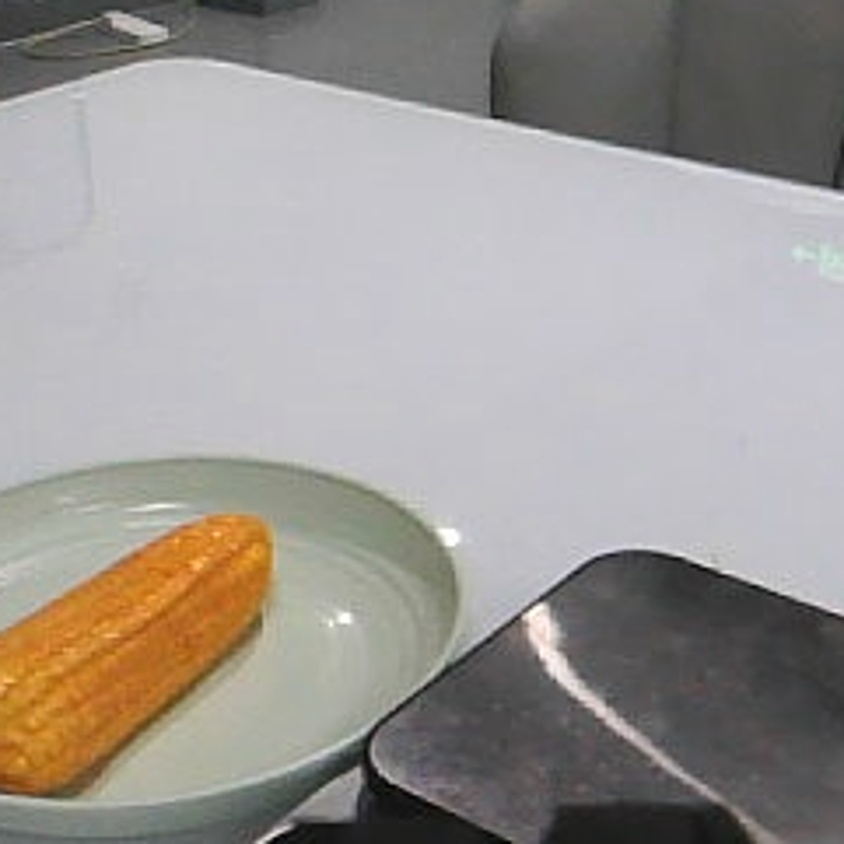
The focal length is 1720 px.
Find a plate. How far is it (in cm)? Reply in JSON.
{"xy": [362, 604], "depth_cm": 57.3}
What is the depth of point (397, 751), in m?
0.455
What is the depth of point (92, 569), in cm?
59.1
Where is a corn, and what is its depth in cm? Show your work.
Position in the image: (57, 688)
Opposite edges: (62, 596), (160, 710)
Size in pixels = √((160 - 62)² + (710 - 596)²) = 150 px
Physical size ≈ 4.4 cm
Depth = focal length · physical size / size in pixels = 1720 · 4.4 / 150 = 50.5 cm
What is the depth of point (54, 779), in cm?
47.5
